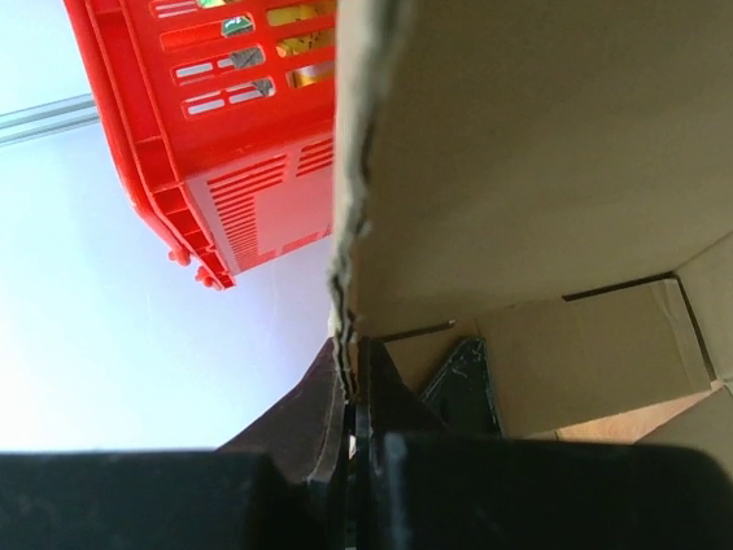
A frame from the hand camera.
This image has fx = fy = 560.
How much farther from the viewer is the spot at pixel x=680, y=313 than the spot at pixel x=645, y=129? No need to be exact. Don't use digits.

Thirteen centimetres

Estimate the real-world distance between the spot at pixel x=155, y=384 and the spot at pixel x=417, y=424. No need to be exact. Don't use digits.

Seventy-two centimetres

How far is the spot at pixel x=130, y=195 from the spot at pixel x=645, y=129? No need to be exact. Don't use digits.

Nineteen centimetres

